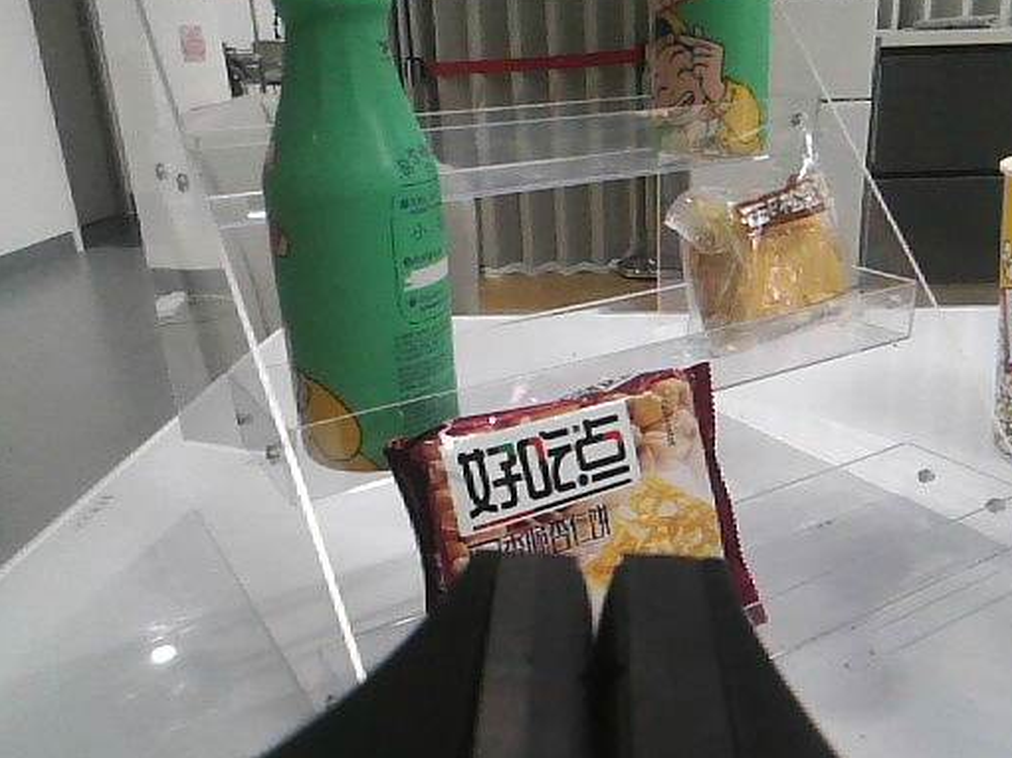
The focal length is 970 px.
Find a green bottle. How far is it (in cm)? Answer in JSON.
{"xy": [349, 169], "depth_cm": 34.4}
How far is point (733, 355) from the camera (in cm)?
47.0
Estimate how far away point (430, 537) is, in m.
0.348
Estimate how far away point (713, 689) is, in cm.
8.7
